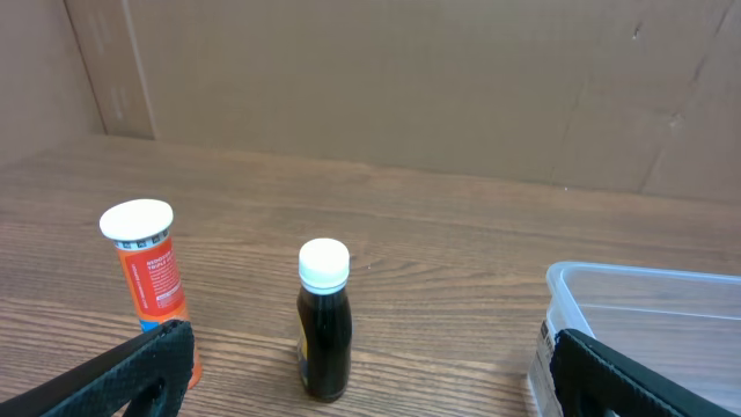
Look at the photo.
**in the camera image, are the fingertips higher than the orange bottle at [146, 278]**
No.

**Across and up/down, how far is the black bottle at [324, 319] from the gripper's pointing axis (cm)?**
Left by 2.7 centimetres, then down by 8.3 centimetres.

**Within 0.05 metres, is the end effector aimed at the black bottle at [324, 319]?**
No.

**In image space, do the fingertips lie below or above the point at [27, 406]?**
Above.

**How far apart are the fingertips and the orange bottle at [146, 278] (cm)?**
About 16.0 centimetres.

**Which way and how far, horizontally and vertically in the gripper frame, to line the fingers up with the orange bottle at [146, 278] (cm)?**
Left by 12.1 centimetres, then down by 5.0 centimetres.

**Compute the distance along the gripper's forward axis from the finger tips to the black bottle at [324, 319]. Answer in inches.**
About 3.9 inches.

